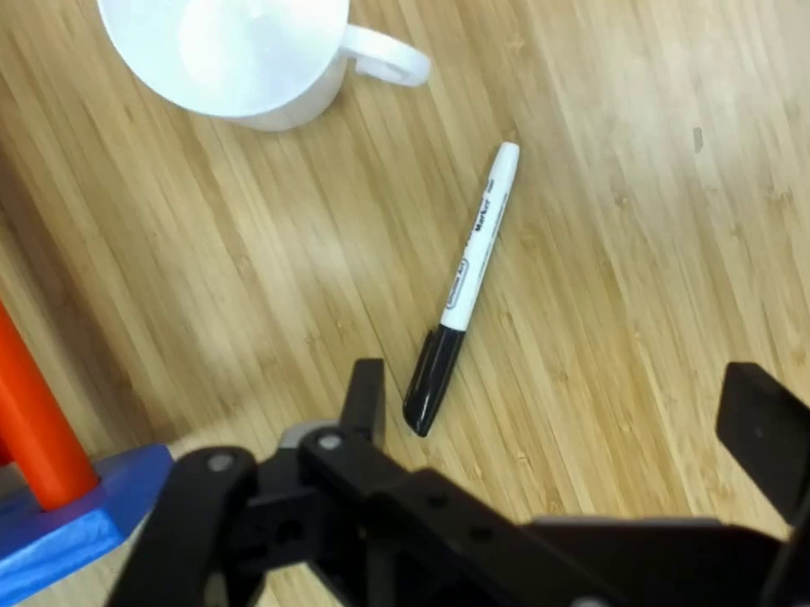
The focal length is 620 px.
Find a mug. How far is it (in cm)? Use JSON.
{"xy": [239, 54], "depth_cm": 18.6}
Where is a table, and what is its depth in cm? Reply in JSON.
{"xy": [661, 254], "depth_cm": 29.5}
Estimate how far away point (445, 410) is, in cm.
29.7
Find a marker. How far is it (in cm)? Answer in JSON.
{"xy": [462, 287], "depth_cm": 27.7}
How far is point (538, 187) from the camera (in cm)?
28.4
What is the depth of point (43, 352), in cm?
27.2
